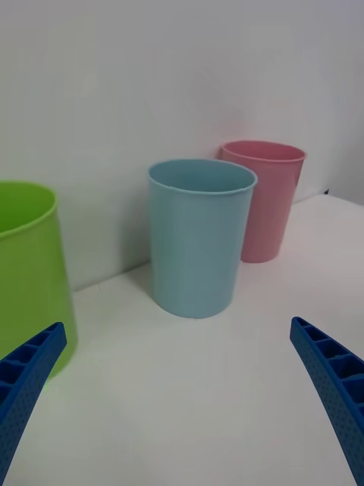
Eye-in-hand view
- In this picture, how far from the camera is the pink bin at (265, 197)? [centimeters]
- Roughly 56.3 centimeters.
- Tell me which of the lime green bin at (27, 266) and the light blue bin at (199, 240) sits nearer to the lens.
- The lime green bin is the nearer one.
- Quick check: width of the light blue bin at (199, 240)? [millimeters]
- I'd say 144 millimeters.
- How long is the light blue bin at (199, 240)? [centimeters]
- It measures roughly 26.9 centimeters.
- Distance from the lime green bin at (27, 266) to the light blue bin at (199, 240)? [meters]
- Around 0.218 meters.
